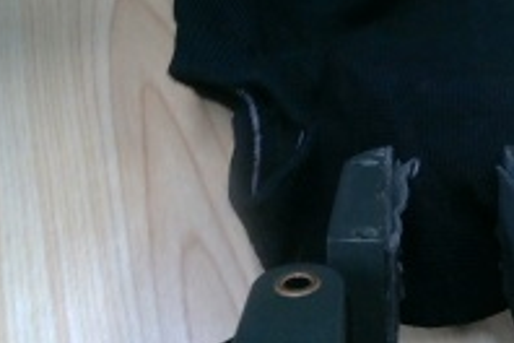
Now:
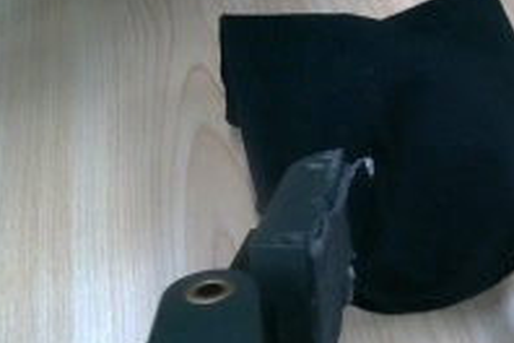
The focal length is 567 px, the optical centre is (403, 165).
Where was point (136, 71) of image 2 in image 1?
out of view
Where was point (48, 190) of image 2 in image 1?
out of view
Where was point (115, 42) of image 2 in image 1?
out of view
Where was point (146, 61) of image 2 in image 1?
out of view
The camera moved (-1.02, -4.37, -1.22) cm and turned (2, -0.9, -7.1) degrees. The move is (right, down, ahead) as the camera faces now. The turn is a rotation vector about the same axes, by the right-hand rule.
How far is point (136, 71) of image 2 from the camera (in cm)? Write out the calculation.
In image 1: out of view, so can't triangulate
Depth by eye: about 20.4 cm
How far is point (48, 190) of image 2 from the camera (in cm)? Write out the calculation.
In image 1: out of view, so can't triangulate
Depth by eye: about 18.4 cm
